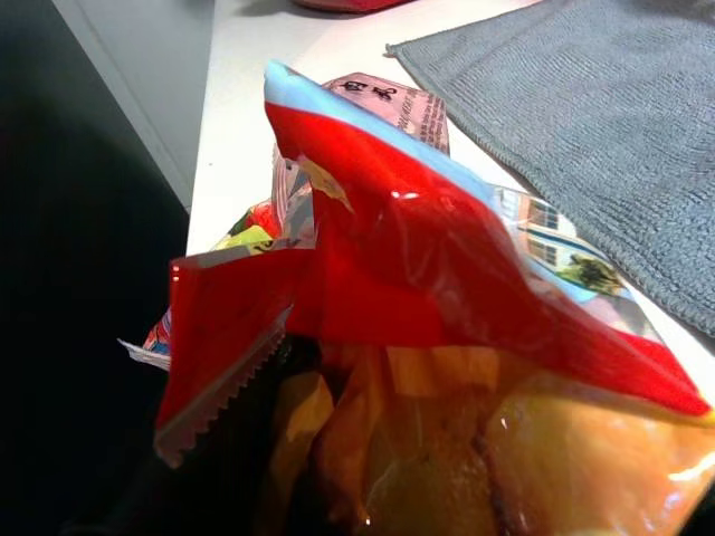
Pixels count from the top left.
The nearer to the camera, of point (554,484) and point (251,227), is point (554,484).
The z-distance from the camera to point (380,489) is 2.7 inches.
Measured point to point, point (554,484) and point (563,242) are 2.3 inches apart.
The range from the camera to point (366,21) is 10.7 inches.
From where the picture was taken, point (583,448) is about 2.4 inches away.
